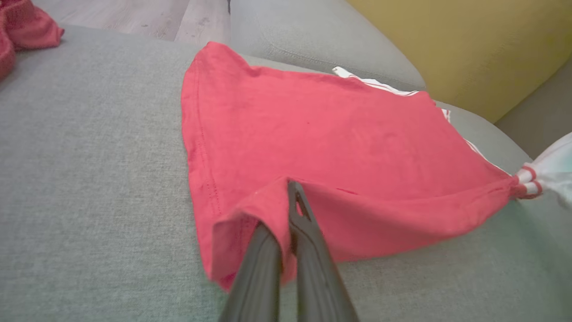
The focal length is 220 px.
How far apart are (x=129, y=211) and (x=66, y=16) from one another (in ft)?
4.38

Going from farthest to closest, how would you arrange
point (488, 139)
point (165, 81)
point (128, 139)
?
point (488, 139) > point (165, 81) > point (128, 139)

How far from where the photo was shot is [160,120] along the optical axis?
189mm

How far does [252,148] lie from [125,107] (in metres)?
0.12

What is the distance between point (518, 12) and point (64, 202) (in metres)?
0.92

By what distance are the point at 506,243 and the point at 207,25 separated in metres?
1.50

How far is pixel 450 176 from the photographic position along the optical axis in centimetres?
26.2

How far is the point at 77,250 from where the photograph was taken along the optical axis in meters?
0.12

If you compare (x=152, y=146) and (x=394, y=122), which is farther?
(x=394, y=122)

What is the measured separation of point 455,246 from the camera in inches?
8.08

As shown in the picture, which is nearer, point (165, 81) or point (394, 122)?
point (165, 81)

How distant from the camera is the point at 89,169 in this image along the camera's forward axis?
146 millimetres

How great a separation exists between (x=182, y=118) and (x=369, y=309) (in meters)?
0.21

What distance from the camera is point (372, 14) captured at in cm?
100.6

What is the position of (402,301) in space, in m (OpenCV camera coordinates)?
(0.087, 0.098, 0.160)

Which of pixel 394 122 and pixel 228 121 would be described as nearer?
pixel 228 121

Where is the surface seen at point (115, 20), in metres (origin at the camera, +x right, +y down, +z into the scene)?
(-0.795, -0.700, 0.972)

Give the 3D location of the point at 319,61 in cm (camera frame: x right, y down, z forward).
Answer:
(8.1, -26.0, 51.9)

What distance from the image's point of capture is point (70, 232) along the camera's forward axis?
0.12 metres

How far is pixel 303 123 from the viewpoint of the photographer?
0.784 feet

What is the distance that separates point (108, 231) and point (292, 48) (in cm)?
50.7

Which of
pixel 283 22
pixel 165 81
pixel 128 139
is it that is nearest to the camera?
pixel 128 139

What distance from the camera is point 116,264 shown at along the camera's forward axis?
12.0 centimetres
